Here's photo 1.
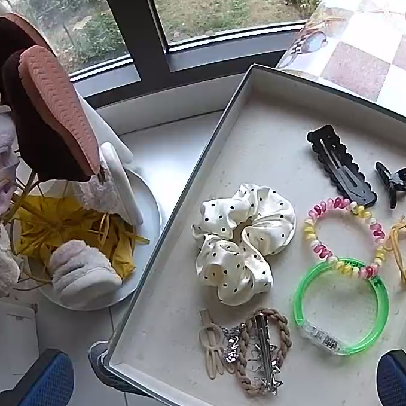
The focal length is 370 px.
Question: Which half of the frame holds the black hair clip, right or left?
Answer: right

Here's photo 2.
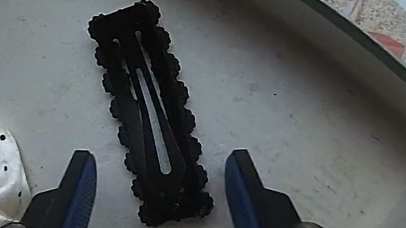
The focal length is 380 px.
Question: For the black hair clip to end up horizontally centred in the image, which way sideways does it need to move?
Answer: right

